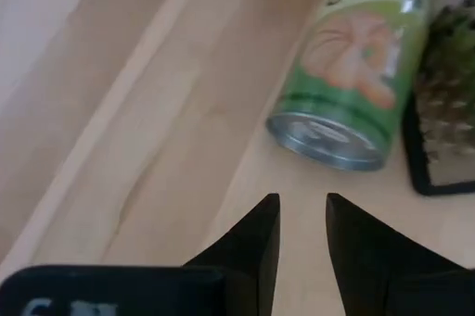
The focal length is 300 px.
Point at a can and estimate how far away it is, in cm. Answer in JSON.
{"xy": [333, 120], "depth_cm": 13.7}
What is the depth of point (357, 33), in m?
0.145
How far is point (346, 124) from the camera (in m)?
0.137
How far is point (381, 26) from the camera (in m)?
0.147
